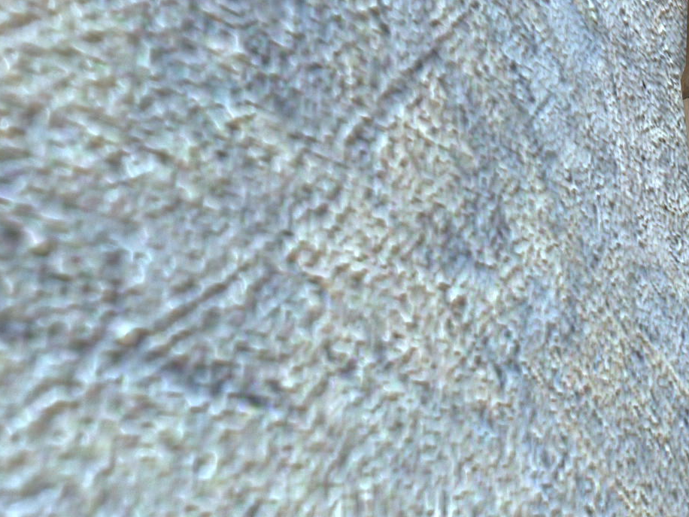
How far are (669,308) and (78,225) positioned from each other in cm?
44

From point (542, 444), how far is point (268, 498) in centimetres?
18

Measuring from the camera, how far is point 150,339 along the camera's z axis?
0.77ft

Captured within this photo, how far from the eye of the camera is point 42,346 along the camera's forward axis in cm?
21

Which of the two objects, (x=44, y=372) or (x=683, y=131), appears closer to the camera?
(x=44, y=372)

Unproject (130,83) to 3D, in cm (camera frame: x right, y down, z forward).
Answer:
(-8, -6, 26)

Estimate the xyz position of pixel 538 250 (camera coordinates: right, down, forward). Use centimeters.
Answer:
(12, 0, 41)

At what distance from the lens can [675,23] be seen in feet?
2.13

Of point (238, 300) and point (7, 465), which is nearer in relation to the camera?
point (7, 465)

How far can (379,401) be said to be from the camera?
0.97 feet

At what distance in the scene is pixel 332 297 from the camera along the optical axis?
11.6 inches

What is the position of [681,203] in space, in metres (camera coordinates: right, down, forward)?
(0.28, -0.05, 0.56)

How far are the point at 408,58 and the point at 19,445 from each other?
10.9 inches

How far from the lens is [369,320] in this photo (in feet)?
1.00

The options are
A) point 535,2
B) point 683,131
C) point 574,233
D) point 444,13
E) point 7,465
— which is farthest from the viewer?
point 683,131

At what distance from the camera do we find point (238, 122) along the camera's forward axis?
0.95ft

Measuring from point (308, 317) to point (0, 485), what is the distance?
0.13 metres

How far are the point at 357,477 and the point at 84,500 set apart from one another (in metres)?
0.11

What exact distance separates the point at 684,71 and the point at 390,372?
1470cm

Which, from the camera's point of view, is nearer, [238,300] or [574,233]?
[238,300]

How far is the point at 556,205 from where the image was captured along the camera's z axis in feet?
1.43

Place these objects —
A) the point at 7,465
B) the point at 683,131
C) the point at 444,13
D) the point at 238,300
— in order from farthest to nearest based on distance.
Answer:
the point at 683,131, the point at 444,13, the point at 238,300, the point at 7,465

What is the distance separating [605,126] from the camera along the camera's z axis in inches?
19.9
